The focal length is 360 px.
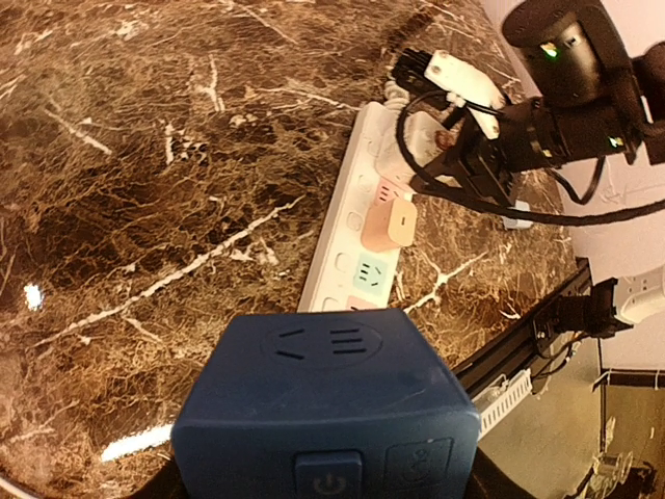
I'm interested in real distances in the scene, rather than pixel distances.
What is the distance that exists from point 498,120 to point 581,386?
0.66 m

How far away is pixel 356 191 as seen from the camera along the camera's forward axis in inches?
13.29

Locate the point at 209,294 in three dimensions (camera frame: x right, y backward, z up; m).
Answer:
(-0.097, -0.291, -0.037)

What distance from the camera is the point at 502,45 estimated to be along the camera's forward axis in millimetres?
609

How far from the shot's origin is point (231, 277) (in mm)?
302

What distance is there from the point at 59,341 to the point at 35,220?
0.331 feet

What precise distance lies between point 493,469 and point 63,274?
0.30m

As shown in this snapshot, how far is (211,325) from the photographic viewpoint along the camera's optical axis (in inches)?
11.35

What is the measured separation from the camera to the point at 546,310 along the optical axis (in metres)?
0.51

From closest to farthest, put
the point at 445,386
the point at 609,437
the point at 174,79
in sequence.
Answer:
the point at 445,386, the point at 174,79, the point at 609,437

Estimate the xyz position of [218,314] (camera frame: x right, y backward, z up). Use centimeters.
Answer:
(-9.0, -29.3, -5.4)

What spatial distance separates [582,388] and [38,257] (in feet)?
2.98

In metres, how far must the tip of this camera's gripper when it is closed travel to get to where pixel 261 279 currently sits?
0.23

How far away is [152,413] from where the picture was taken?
25.3cm

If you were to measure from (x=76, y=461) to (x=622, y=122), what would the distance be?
487mm

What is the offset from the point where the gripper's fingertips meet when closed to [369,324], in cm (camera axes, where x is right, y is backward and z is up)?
(1.0, -0.5, 3.3)

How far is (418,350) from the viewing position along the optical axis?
3.18 inches

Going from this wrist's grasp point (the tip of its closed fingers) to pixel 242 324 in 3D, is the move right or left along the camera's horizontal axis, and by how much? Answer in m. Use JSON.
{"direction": "left", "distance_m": 0.026}

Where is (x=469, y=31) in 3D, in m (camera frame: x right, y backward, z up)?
(0.275, -0.549, 0.414)

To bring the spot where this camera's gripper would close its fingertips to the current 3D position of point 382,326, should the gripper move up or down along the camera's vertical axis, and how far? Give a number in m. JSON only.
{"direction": "up", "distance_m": 0.033}

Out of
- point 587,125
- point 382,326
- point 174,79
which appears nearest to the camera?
point 382,326

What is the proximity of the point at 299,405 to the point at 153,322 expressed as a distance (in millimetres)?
248

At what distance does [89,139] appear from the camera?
25.6 centimetres

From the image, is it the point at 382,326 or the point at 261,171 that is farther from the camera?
the point at 261,171

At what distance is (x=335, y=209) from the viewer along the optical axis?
0.33 metres

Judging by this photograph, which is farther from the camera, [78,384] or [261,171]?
[261,171]

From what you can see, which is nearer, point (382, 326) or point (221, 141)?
point (382, 326)
